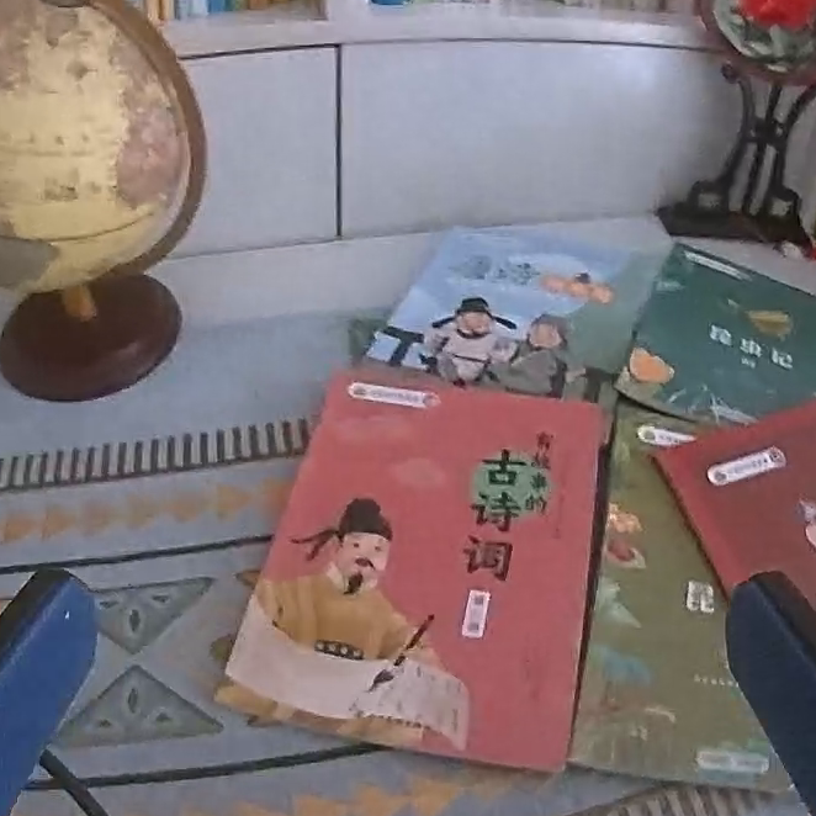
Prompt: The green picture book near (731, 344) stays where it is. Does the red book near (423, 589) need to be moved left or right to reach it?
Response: right

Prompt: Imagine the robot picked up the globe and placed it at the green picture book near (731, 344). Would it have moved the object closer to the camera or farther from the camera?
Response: farther

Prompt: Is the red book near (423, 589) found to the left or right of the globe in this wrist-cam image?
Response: right

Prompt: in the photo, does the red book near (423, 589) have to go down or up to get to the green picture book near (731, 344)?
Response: up

